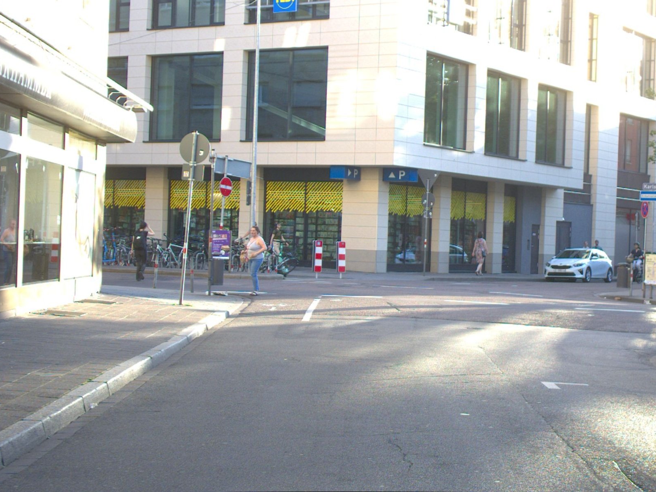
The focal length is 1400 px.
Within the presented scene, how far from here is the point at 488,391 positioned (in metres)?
13.4

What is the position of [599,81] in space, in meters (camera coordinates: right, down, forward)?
(12.21, -7.34, 63.20)

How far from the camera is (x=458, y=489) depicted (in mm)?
8093

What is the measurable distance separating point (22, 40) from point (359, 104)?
30.7m

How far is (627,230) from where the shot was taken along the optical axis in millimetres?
70239

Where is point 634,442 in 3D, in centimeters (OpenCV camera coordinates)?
(229, 146, 1047)

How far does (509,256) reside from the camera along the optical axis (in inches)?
2330

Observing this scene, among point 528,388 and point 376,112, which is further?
point 376,112

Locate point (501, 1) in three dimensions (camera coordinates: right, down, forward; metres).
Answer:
(6.75, -9.48, 54.68)

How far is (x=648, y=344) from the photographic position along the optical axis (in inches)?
848

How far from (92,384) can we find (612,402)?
4786mm

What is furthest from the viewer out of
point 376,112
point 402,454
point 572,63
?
point 572,63

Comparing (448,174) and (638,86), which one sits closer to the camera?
(448,174)

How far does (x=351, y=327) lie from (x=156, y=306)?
4.36 metres

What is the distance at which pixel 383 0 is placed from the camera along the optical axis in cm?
4944

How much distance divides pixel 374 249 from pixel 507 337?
29995mm

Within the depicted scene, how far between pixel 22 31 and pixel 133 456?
11.6m

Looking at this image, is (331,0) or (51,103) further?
(331,0)

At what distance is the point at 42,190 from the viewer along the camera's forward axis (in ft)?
78.7

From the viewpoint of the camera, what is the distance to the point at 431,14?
164 feet

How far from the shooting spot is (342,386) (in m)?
13.7

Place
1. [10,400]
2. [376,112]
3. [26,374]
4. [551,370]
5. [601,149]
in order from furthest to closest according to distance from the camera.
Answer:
1. [601,149]
2. [376,112]
3. [551,370]
4. [26,374]
5. [10,400]

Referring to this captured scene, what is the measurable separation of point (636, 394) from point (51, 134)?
43.0ft
